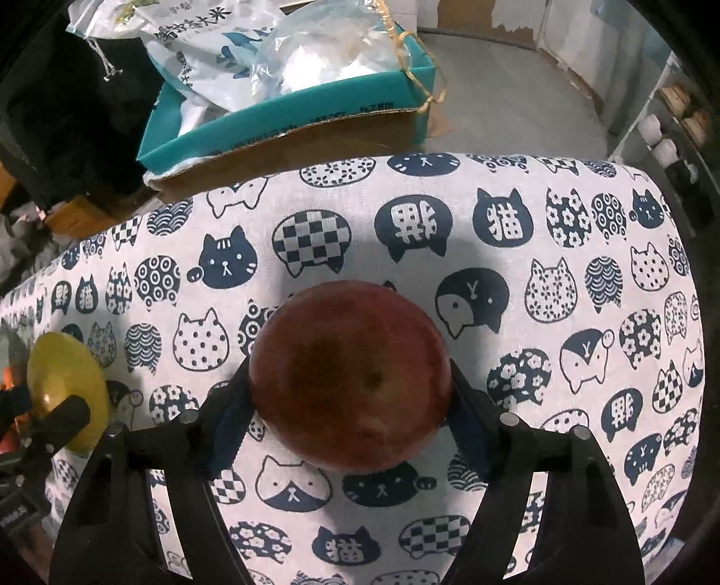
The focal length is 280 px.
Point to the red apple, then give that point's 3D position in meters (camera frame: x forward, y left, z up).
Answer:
(351, 378), at (0.081, -0.001, -0.026)

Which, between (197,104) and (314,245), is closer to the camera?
(314,245)

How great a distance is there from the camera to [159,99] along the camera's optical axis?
25.4 cm

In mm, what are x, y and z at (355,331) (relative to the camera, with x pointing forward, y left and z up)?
(84, -2, -12)

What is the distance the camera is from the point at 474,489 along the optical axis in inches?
4.31

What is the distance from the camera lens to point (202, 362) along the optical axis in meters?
0.14

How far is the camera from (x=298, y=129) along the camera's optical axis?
0.832ft

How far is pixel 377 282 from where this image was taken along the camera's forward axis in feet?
0.45

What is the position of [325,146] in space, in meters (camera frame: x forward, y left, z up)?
(0.290, 0.027, 0.168)

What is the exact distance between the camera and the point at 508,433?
65 millimetres

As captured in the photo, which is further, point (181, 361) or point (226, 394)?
point (181, 361)

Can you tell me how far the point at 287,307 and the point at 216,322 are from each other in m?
0.08

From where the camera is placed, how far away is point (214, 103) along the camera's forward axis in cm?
24.7

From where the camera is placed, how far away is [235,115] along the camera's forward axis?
0.22m

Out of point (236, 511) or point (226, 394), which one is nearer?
point (226, 394)

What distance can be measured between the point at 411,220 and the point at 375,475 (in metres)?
0.13

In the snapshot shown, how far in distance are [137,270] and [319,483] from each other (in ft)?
0.58

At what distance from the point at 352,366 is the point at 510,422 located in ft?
0.18
